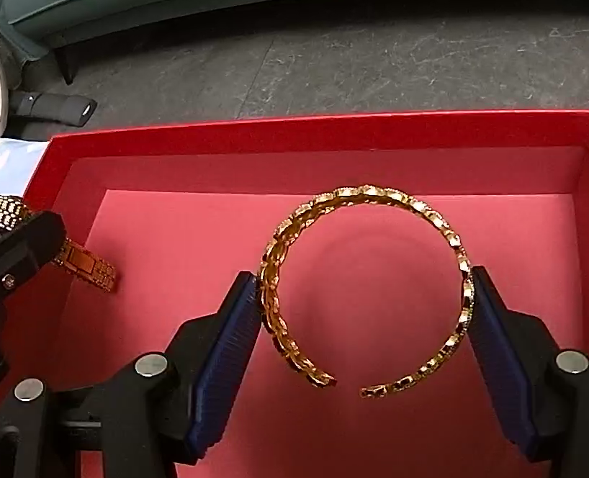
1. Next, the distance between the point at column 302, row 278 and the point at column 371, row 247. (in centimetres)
3.0 centimetres
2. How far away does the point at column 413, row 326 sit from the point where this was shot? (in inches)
6.1 inches
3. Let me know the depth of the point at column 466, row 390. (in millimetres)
137 millimetres
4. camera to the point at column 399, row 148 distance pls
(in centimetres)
15.6 centimetres
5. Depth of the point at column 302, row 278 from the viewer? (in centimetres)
17.9 centimetres
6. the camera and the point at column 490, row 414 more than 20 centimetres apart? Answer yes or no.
no
